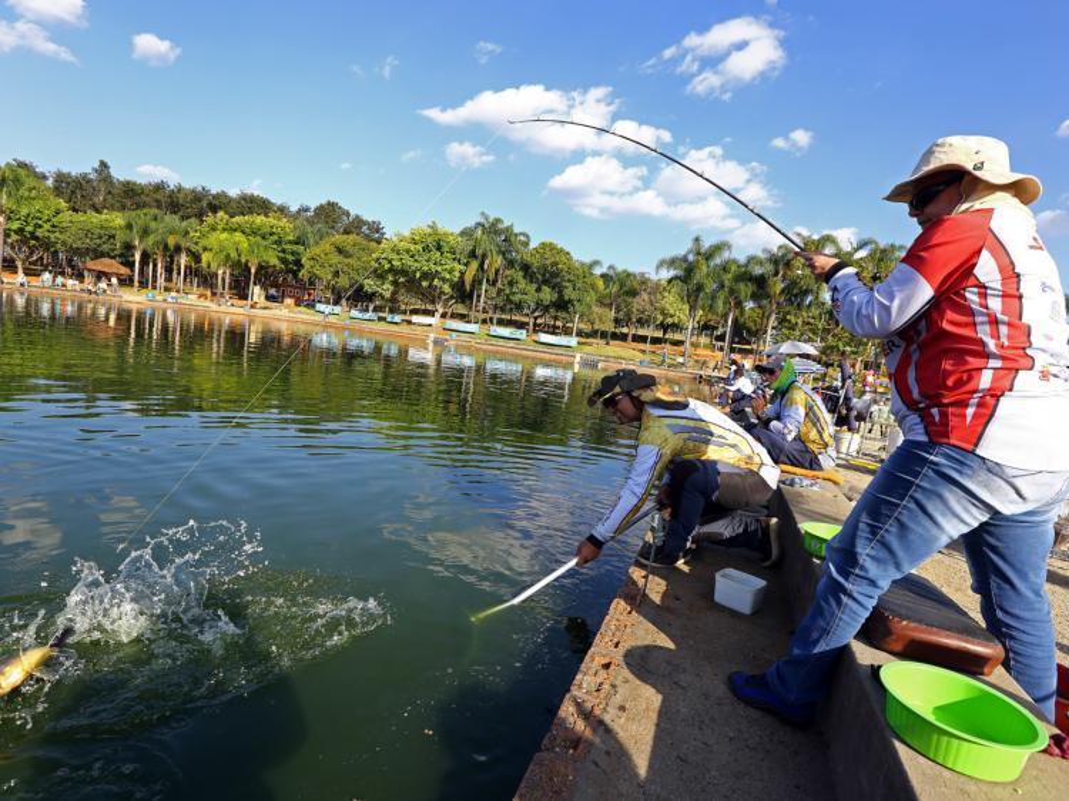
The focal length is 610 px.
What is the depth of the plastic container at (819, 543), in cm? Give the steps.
Edge pixels: (798, 527), (841, 527)
Physical span ≈ 28.7 cm
Span in the image = 841 - 798 = 43 px
Distance = focal length * physical span / span in the image = 610 * 28.7 / 43 = 407.1 cm
